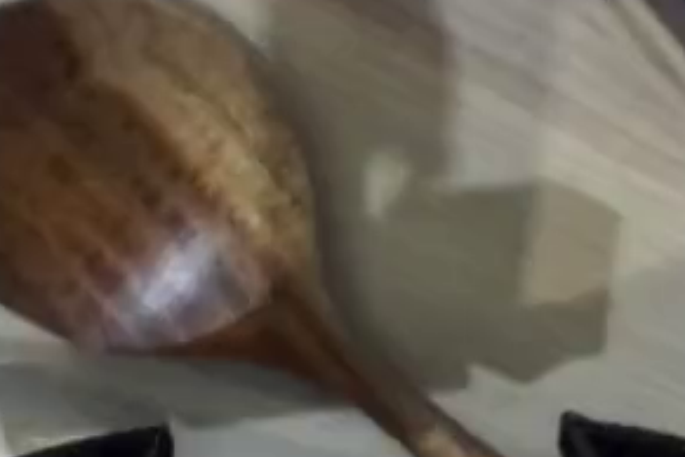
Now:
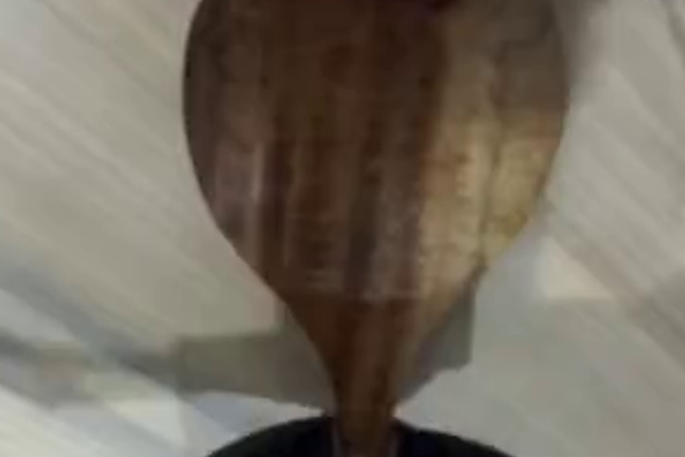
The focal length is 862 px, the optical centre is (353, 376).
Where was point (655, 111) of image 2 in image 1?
out of view
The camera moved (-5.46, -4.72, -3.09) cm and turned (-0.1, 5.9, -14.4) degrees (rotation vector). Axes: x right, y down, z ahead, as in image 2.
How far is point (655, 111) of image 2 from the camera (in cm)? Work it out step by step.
In image 1: out of view, so can't triangulate
Depth ≈ 17.9 cm
